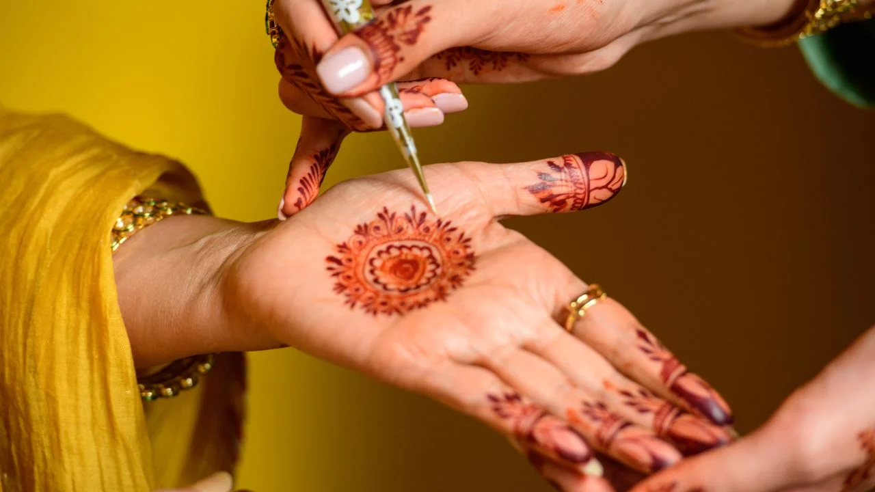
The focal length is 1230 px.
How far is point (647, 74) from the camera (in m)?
0.499
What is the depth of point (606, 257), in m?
0.520
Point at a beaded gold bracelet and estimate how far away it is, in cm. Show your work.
Position in the image: (184, 366)
Edges: (143, 198), (177, 394)
Apparent span = sqrt((177 - 143)**2 + (394 - 198)**2) = 199 px
Actual span ~ 6.3 cm
Distance from the camera = focal length * actual span / apparent span = 1230 * 6.3 / 199 = 38.9 cm
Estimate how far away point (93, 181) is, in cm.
37.3
